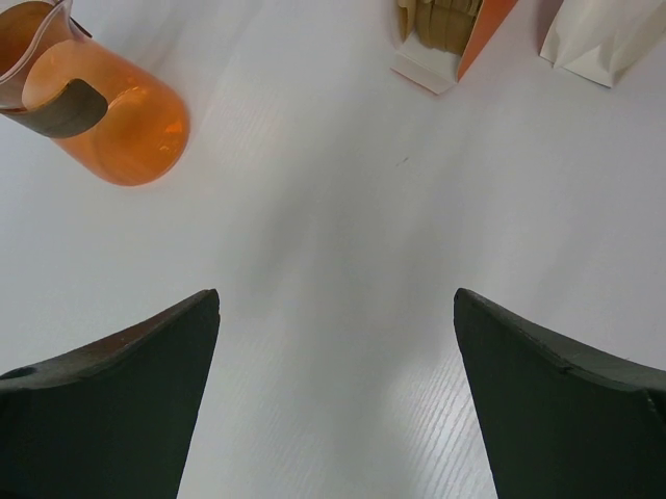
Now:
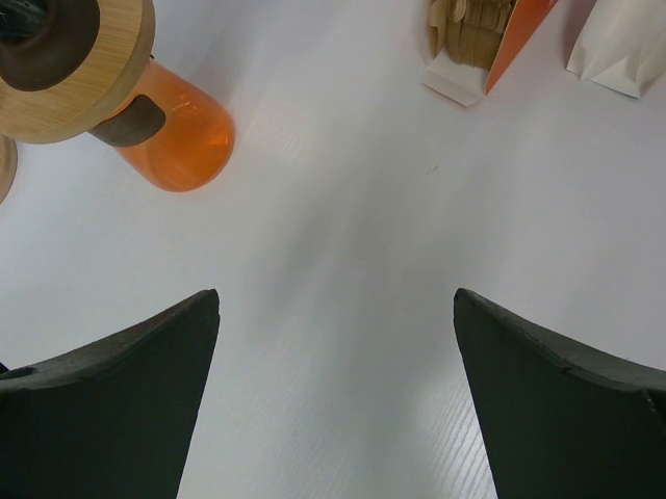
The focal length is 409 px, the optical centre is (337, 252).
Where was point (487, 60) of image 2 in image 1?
[459, 45]
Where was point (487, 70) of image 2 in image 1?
[459, 55]
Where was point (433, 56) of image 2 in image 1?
[402, 39]
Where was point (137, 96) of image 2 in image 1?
[72, 80]
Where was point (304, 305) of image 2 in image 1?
[270, 306]
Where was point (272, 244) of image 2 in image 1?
[234, 242]
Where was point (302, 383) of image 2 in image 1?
[269, 389]
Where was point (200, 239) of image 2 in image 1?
[155, 237]
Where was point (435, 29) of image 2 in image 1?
[404, 10]
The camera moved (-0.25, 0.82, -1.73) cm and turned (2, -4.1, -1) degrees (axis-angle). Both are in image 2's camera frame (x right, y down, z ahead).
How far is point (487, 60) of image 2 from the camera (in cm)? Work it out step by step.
Match in image 1: (459, 45)
Lens distortion: small
With the camera's turn undone = (459, 45) rotated by (-2, 4.1, 1) degrees = (493, 60)
Parallax in x = 493 - 487 = 6 px, too small to triangulate
Depth by eye ≈ 30.1 cm
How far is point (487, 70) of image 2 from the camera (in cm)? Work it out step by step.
Match in image 1: (459, 55)
Lens distortion: small
With the camera's turn undone = (459, 55) rotated by (-2, 4.1, 1) degrees = (493, 70)
Parallax in x = 493 - 487 = 6 px, too small to triangulate
Depth by eye ≈ 31.1 cm
